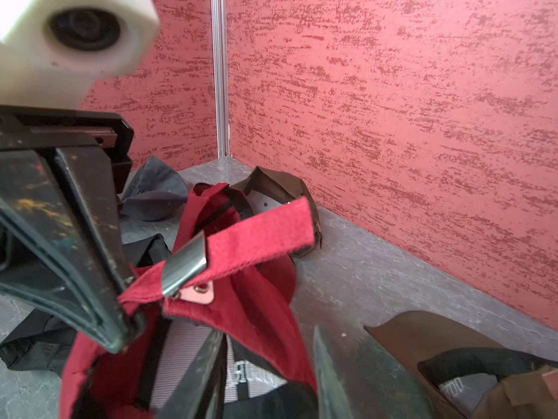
Q: Which one is closer to the lens, the surface at [118, 70] or the surface at [530, 110], in this image?
A: I'd say the surface at [118, 70].
Q: Answer this for the image: the surface at [113, 205] closer to the camera than the surface at [272, 81]?
A: yep
Q: Is the surface at [103, 297] nearer to the camera than the surface at [480, 242], or the other way round?
A: Looks like the surface at [103, 297].
Q: How much distance lies between the surface at [103, 297] and the surface at [272, 81], point to point, in cm?
A: 70.0 centimeters or so.
Q: From this vantage point, how far off is the surface at [224, 238], in cm?
A: Roughly 9.2 centimeters from the viewpoint.
Q: Distance of the surface at [530, 110] relative to the surface at [224, 238], in cm?
A: Approximately 50.4 centimeters.
